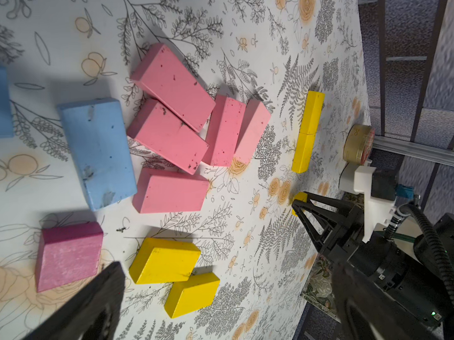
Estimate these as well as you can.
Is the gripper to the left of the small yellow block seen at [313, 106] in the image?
Yes
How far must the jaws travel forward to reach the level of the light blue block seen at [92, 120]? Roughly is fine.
Approx. 5 cm.
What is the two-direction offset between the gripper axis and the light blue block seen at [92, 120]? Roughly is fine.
Move the gripper 7 cm left and 5 cm up.
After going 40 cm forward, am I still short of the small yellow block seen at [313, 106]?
No
